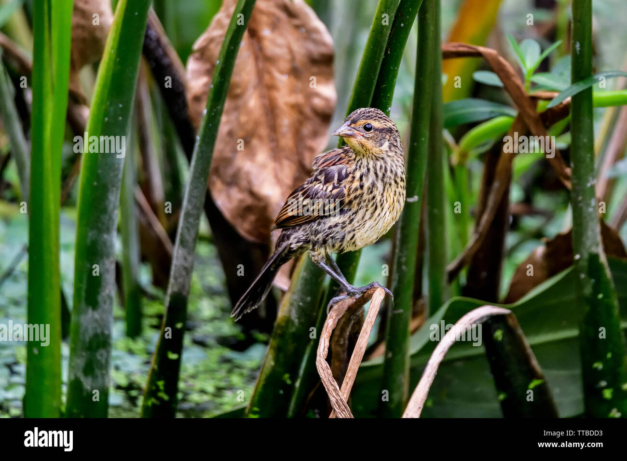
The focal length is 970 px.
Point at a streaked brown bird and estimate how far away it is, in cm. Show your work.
Position in the image: (340, 203)
Edge pixels: (238, 318), (394, 124)
Apparent size = √((394 − 238)² + (318 − 124)²) = 249 px
True size ≈ 16.5 cm
Depth = focal length × true size ÷ apparent size = 970 × 16.5 ÷ 249 = 64.3 cm
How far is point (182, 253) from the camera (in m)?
0.766
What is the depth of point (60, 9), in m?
0.725
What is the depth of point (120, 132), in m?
0.715
